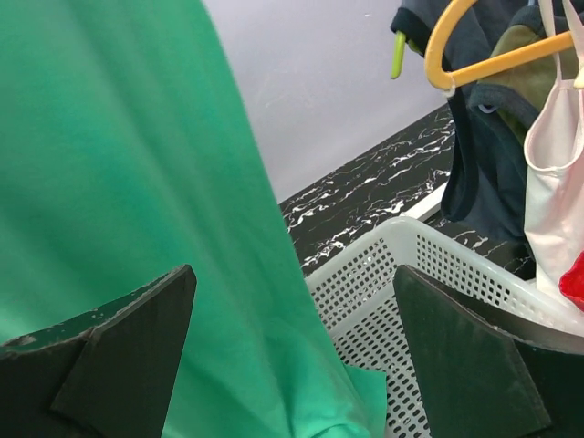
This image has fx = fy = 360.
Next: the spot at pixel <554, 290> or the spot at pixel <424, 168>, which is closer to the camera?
The spot at pixel <554, 290>
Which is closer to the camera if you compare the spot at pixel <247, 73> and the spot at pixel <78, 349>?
The spot at pixel <78, 349>
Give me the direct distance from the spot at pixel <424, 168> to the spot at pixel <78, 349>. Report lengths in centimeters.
Approximately 79.2 centimeters
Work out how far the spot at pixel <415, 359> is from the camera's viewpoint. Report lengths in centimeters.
Approximately 12.0 centimeters
